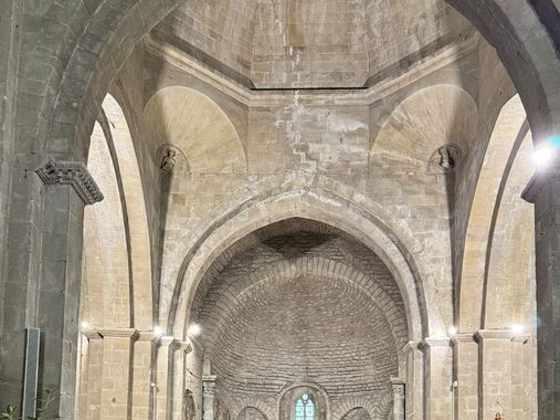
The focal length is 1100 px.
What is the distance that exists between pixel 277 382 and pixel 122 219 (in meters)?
10.4

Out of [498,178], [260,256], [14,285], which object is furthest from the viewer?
[260,256]

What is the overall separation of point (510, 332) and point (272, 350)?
9.70 meters

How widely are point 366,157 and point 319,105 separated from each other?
4.40ft

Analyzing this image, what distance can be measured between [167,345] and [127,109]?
17.0 ft

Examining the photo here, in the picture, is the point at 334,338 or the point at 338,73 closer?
the point at 338,73

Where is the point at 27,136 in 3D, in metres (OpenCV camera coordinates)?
(-2.48, -0.72, 10.82)

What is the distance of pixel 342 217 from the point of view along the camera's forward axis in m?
21.3

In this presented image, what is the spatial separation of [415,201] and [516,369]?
3.83m

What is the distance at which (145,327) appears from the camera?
20.2 m

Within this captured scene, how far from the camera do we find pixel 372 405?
2702 cm

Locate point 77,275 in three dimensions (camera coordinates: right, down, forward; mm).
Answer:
(-2088, 679, 11391)

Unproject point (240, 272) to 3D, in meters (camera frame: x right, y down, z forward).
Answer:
(-0.90, 1.42, 25.11)

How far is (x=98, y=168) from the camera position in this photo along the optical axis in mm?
17962

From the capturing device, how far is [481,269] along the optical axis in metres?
19.7

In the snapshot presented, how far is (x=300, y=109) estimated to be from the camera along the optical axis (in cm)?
2138

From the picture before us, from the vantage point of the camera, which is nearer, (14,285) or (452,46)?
(14,285)

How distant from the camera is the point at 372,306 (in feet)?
84.8

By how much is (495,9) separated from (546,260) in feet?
9.01

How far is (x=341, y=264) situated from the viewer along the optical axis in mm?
25106

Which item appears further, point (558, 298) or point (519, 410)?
point (519, 410)

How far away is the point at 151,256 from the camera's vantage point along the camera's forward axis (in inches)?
794

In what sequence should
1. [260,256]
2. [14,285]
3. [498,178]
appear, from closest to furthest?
1. [14,285]
2. [498,178]
3. [260,256]
